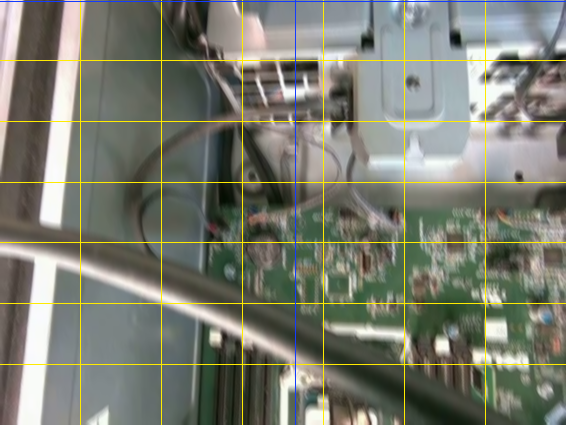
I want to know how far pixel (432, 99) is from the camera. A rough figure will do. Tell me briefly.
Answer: Its depth is about 6 in.
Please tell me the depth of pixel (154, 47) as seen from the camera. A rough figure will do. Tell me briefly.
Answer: About 6 in.
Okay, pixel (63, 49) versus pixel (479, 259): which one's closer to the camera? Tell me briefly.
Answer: Should be pixel (63, 49).
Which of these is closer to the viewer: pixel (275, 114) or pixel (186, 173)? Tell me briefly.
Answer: It looks like pixel (275, 114) is nearer.
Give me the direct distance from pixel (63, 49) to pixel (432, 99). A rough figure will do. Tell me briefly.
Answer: Best guess: 6 in.
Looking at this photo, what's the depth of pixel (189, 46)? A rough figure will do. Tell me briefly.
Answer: Approximately 7 in.
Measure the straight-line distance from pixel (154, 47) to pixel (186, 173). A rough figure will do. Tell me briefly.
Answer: approx 3 in
